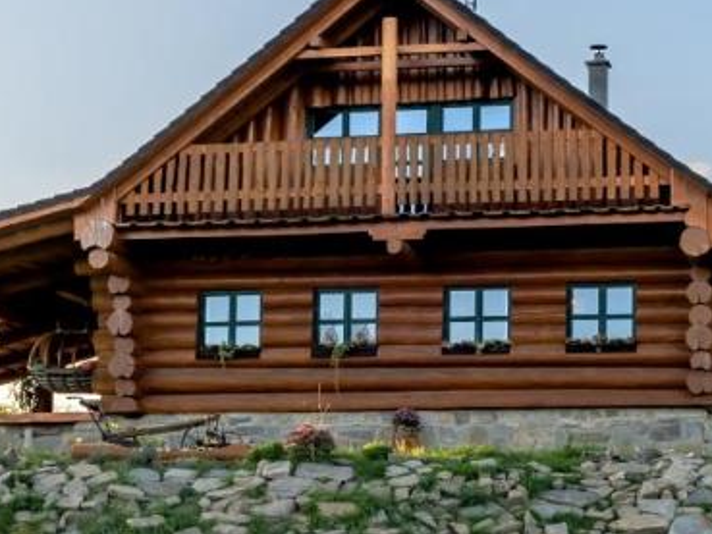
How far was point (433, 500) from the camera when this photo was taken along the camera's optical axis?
666 inches

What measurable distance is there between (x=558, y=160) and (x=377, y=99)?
367 cm

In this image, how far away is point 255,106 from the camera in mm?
24580

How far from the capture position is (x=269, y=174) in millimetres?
23527

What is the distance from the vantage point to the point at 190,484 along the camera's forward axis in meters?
17.9

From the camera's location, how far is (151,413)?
2369cm

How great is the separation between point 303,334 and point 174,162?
11.1ft

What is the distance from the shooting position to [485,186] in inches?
889

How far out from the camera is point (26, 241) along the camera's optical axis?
78.4 feet

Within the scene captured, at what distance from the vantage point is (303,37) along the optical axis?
23719mm

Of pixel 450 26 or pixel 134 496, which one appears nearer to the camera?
pixel 134 496

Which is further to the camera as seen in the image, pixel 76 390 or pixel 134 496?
pixel 76 390

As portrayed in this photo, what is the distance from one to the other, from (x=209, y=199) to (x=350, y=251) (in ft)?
7.67

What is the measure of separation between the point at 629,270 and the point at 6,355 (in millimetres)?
12976

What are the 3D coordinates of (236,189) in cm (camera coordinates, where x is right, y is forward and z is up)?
(-186, 2355, 121)

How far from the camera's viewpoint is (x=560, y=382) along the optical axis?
74.4 ft

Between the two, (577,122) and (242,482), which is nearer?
(242,482)

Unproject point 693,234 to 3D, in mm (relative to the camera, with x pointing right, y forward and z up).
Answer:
(4868, 21565, 474)

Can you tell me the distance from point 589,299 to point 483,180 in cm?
247

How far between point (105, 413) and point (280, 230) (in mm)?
3996

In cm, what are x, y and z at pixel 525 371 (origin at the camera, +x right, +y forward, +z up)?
(257, 2278, -157)
